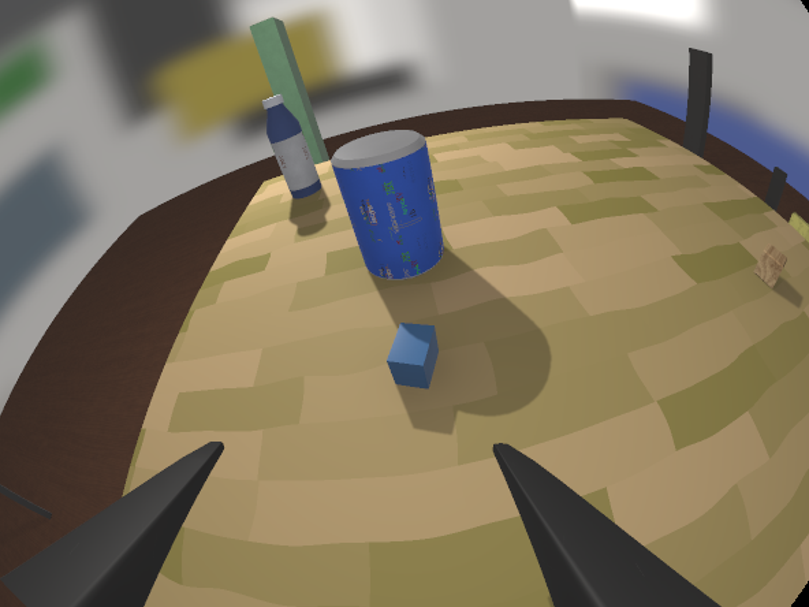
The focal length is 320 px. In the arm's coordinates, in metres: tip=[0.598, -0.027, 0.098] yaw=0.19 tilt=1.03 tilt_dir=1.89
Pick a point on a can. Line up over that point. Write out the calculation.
Can: at (391, 203)
Spot straight below the gripper: (389, 490)
Error right in the picture ≈ 0.024 m
Error up in the picture ≈ 0.166 m
Picture right, in the arm's axes = (cos(yaw), sin(yaw)) = (cos(0.19), sin(0.19)) = (0.982, 0.189)
Picture up, in the arm's axes = (-sin(yaw), cos(yaw)) = (-0.189, 0.982)
Move = error right × picture right + error up × picture up = 0.024 × (0.982, 0.189) + 0.166 × (-0.189, 0.982) = (-0.008, 0.168) m
Target = tip + move = (0.598, -0.027) + (-0.008, 0.168) = (0.590, 0.141) m
Distance to move = √((-0.008)² + 0.168²) = 0.168 m
Already lined up (within 0.02 m)? 0.168 ≥ 0.02, so no
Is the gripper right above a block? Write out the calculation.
Block: at (413, 356)
Spot straight below the gripper: (389, 490)
Error right in the picture ≈ 0.021 m
Error up in the picture ≈ 0.069 m
Picture right, in the arm's axes = (cos(yaw), sin(yaw)) = (cos(0.19), sin(0.19)) = (0.982, 0.189)
Picture up, in the arm's axes = (-sin(yaw), cos(yaw)) = (-0.189, 0.982)
Move = error right × picture right + error up × picture up = 0.021 × (0.982, 0.189) + 0.069 × (-0.189, 0.982) = (0.008, 0.072) m
Target = tip + move = (0.598, -0.027) + (0.008, 0.072) = (0.606, 0.045) m
Distance to move = √(0.008² + 0.072²) = 0.072 m
Lined up (within 0.02 m)? 0.072 ≥ 0.02, so no
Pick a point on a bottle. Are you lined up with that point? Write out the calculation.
Bottle: at (290, 149)
Spot straight below the gripper: (389, 490)
Error right in the picture ≈ -0.111 m
Error up in the picture ≈ 0.410 m
Picture right, in the arm's axes = (cos(yaw), sin(yaw)) = (cos(0.19), sin(0.19)) = (0.982, 0.189)
Picture up, in the arm's axes = (-sin(yaw), cos(yaw)) = (-0.189, 0.982)
Move = error right × picture right + error up × picture up = -0.111 × (0.982, 0.189) + 0.410 × (-0.189, 0.982) = (-0.186, 0.382) m
Target = tip + move = (0.598, -0.027) + (-0.186, 0.382) = (0.412, 0.355) m
Distance to move = √((-0.186)² + 0.382²) = 0.425 m
Lined up (within 0.02 m)? 0.425 ≥ 0.02, so no
